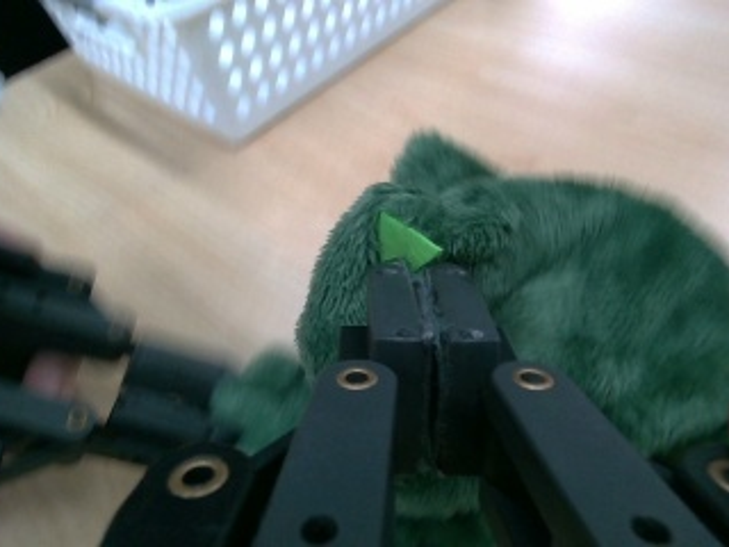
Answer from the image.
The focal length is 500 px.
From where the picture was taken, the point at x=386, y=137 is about 28.2 cm away.
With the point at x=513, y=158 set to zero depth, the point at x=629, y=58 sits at 4.0 cm.
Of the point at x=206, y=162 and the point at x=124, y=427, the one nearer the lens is the point at x=124, y=427.
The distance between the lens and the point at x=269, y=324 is 21.4 cm.
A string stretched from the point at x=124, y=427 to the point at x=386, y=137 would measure 20.1 cm.
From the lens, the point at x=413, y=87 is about 30.9 cm away.
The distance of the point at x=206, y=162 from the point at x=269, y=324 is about 12.7 cm.
